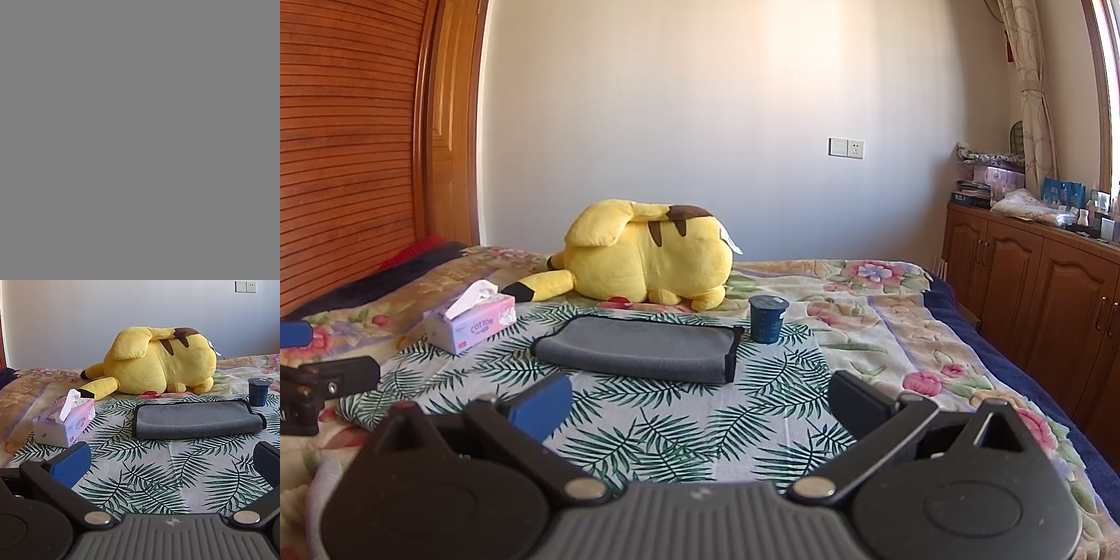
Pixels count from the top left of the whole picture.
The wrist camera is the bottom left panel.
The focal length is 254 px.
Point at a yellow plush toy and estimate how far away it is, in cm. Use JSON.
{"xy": [161, 362], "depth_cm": 80.5}
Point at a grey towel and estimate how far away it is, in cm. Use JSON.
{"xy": [197, 420], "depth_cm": 55.6}
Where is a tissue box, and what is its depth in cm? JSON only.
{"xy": [65, 423], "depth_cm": 45.0}
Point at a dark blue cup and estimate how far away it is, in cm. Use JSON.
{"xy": [258, 391], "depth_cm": 64.6}
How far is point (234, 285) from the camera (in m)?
1.711
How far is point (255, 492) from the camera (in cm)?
33.2
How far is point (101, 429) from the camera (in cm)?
54.4
